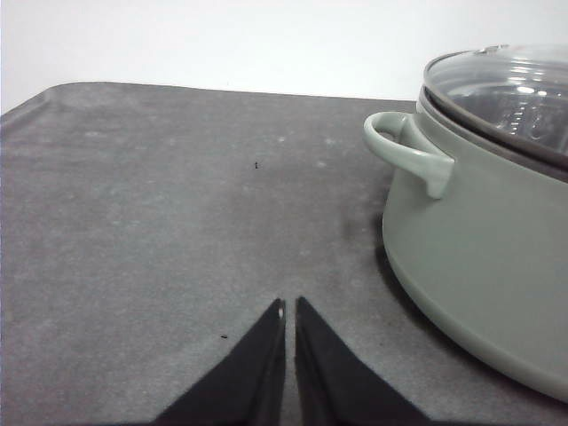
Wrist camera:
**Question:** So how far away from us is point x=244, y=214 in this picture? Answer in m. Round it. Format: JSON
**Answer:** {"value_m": 0.39}

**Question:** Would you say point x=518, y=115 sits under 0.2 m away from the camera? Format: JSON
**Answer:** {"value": false}

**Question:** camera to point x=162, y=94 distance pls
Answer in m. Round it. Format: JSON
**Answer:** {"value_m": 0.67}

